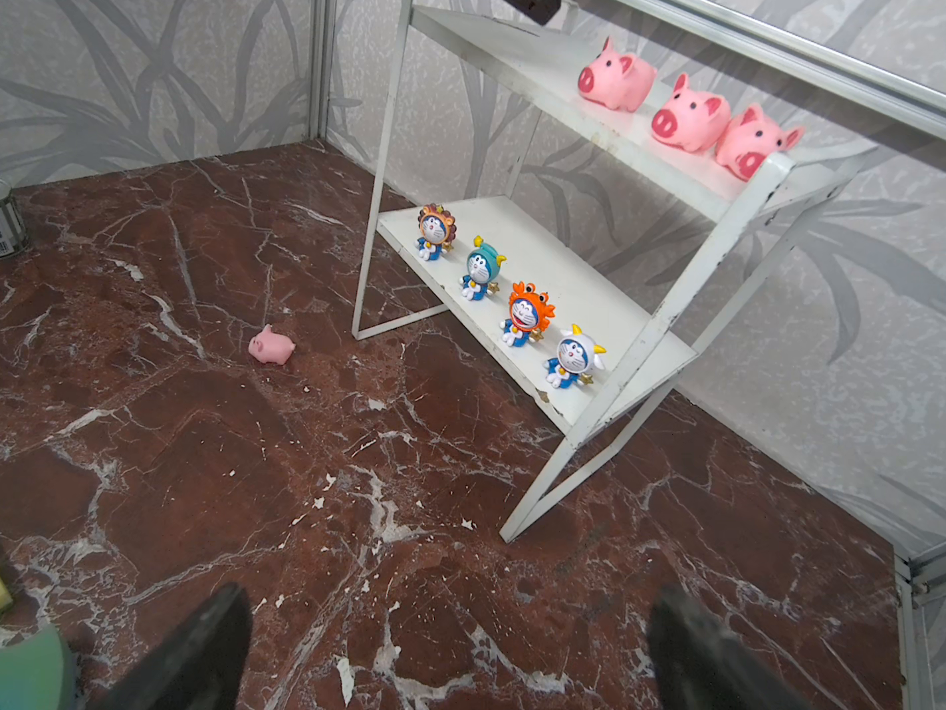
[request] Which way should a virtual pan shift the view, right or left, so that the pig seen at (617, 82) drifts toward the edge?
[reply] left
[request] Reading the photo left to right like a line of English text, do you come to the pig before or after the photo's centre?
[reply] after
